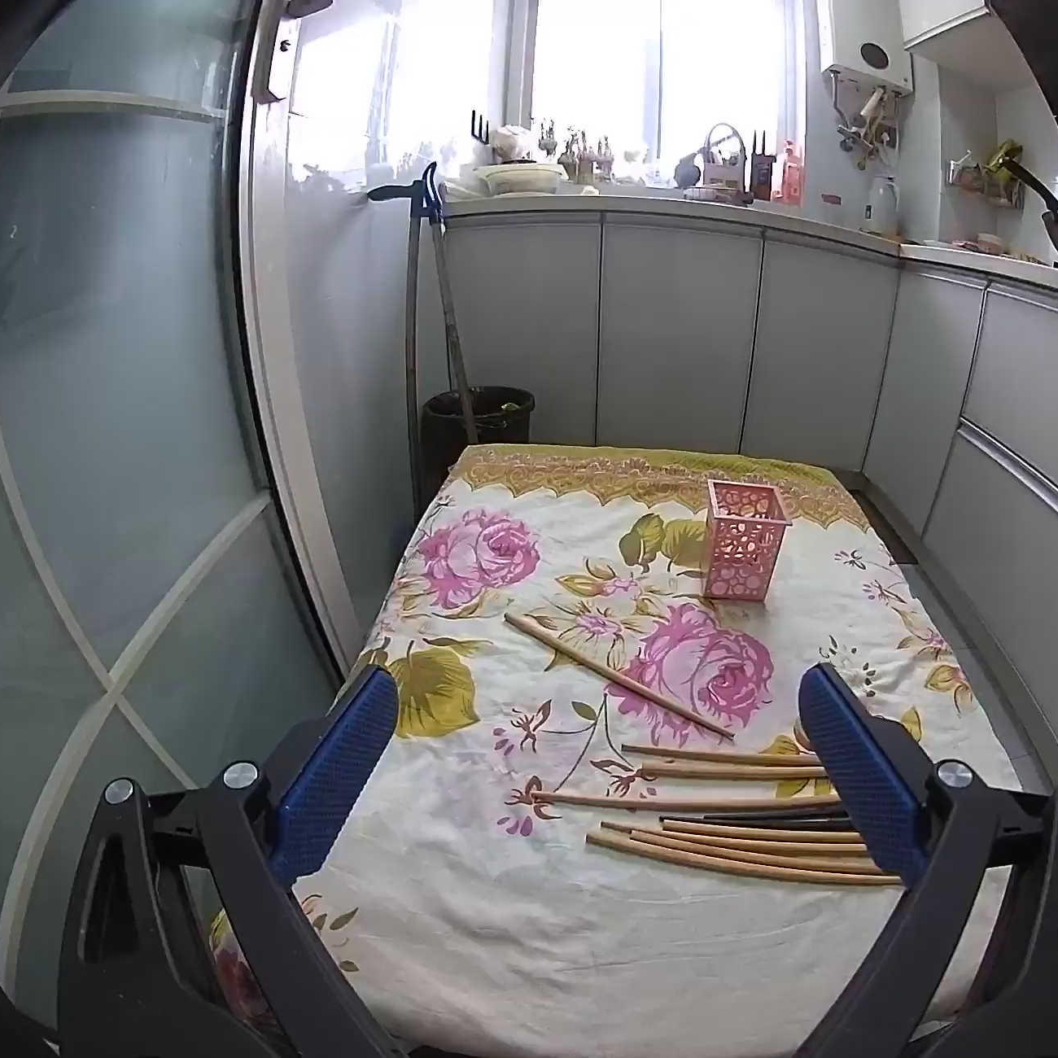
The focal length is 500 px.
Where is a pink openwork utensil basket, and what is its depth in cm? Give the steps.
Location: (748, 563)
Edge pixels: (745, 600), (749, 482)
Span in the image = √((749 − 745)² + (600 − 482)²) = 118 px
Actual span ≈ 11.9 cm
Depth = focal length × actual span ÷ span in the image = 500 × 11.9 ÷ 118 = 50.4 cm
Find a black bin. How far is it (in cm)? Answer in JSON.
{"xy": [504, 409], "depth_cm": 106.4}
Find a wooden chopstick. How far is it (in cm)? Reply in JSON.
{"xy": [526, 626], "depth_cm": 43.9}
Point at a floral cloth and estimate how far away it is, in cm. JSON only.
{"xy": [468, 912], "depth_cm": 22.0}
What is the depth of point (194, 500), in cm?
34.1
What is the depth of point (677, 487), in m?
0.680
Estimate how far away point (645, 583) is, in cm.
51.0
